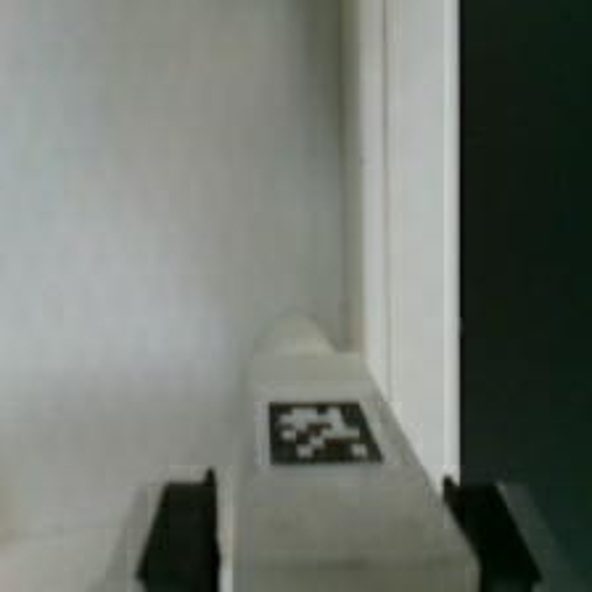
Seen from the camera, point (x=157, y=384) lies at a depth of 13.8 centimetres.
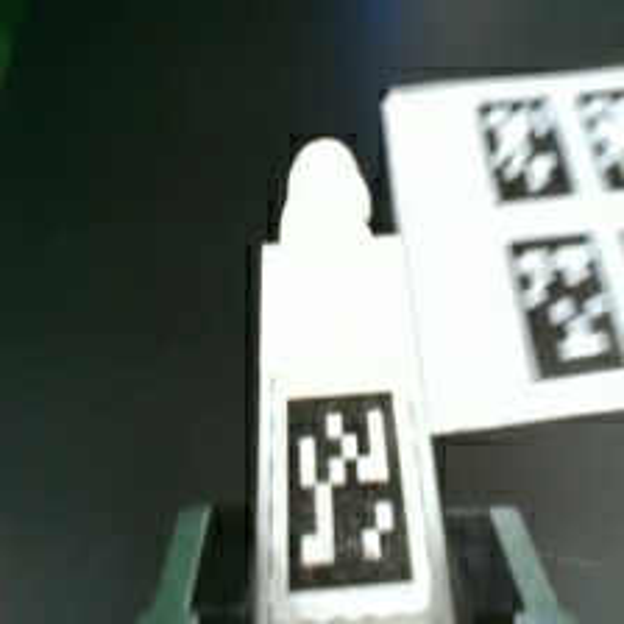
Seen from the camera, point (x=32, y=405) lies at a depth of 20.0 centimetres.
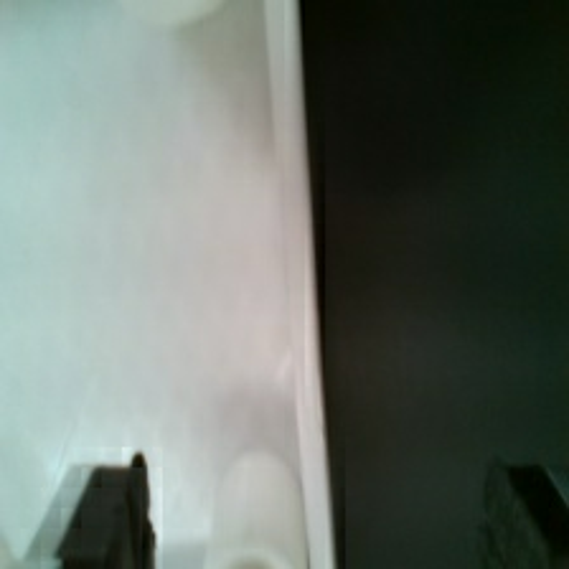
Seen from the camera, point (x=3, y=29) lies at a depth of 10.9 centimetres.
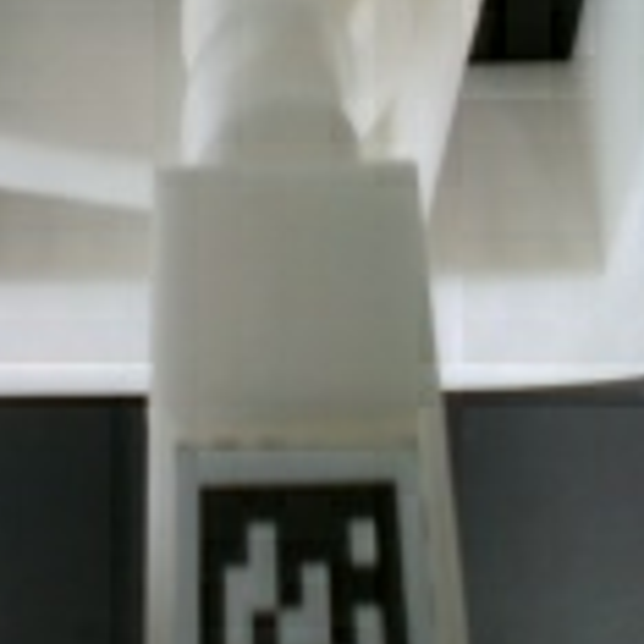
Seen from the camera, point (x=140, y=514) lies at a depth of 25.2 centimetres.
